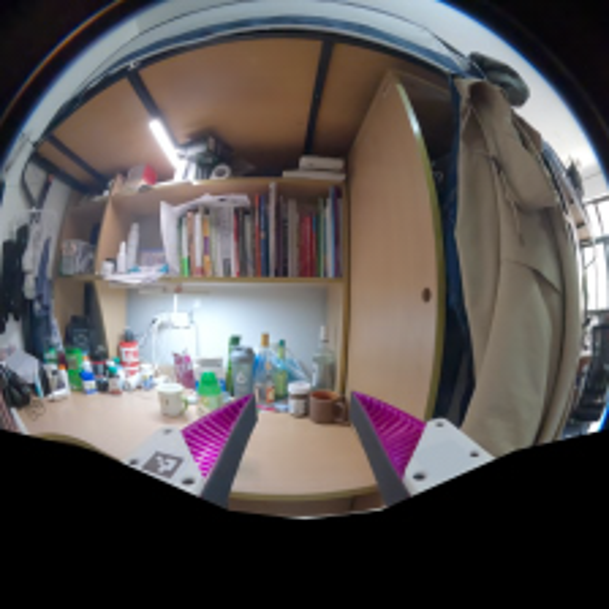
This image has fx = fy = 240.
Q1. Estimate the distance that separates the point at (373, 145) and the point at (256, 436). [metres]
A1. approximately 0.874 meters

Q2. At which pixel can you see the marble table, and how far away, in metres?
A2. I can't spot any marble table.

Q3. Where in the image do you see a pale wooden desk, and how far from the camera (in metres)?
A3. (300, 452), 0.526 meters

